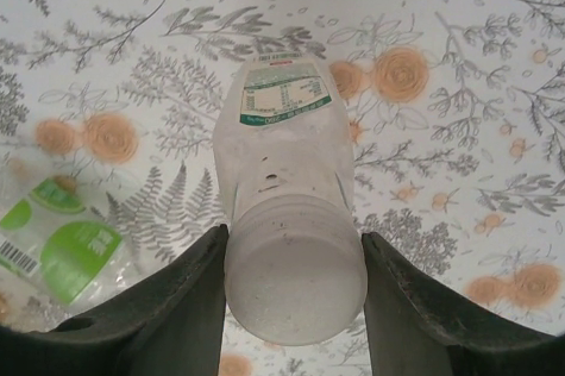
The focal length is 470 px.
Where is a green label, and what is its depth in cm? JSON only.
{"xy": [80, 248], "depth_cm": 32.7}
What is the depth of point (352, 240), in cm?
12.9
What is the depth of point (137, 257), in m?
0.388
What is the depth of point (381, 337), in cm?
11.0
